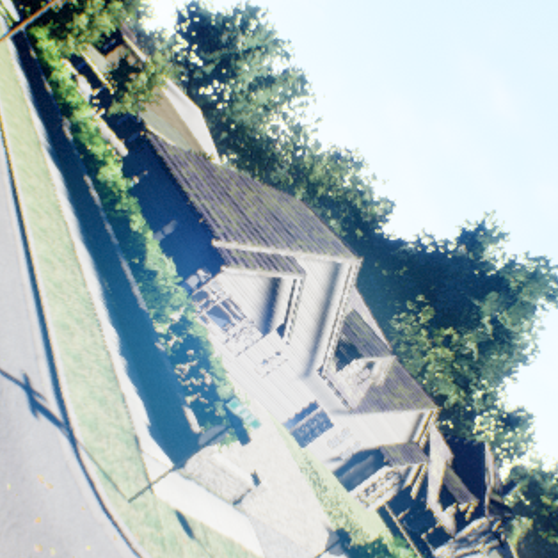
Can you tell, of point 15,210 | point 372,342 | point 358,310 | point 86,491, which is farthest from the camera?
point 358,310

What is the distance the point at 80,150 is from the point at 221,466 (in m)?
19.6

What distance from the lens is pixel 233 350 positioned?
951 inches

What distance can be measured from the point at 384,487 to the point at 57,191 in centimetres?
2761

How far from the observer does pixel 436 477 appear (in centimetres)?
4612

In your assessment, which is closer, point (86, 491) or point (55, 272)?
point (86, 491)

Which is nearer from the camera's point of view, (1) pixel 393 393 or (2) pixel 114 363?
(2) pixel 114 363

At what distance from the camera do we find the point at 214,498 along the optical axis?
12849 millimetres

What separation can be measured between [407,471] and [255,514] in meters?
24.1

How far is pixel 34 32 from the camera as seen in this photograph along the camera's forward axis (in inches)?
1586

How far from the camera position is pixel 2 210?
14.1 meters

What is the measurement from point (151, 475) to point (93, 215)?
1215cm

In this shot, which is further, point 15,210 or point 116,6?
point 116,6

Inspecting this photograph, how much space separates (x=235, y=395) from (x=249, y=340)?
11.8m

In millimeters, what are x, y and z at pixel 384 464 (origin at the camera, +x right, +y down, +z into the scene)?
(6674, 11722, 34729)

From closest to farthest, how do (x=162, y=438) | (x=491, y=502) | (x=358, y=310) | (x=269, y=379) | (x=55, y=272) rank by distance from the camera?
1. (x=162, y=438)
2. (x=55, y=272)
3. (x=269, y=379)
4. (x=358, y=310)
5. (x=491, y=502)

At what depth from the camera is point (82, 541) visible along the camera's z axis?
756 cm

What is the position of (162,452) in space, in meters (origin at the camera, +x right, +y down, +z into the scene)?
(-2.47, 3.74, 12.05)

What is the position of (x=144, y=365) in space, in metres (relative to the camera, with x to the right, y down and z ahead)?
(-3.42, 2.26, 14.63)

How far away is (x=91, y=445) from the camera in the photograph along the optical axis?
31.1 ft

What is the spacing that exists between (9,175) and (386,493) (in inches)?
1198

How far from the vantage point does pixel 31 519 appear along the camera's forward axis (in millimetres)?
6964

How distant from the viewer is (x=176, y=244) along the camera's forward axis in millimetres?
22649
